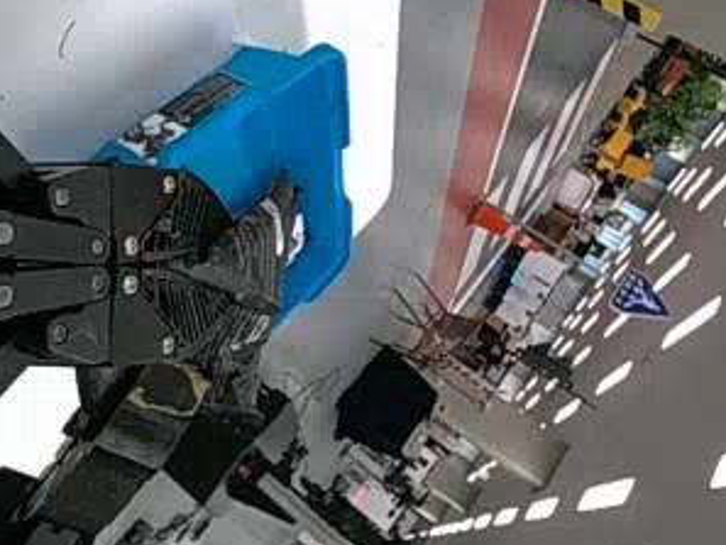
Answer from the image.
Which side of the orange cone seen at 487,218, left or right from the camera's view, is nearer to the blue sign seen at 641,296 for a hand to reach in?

Right.

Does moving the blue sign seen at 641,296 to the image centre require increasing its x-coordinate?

No.

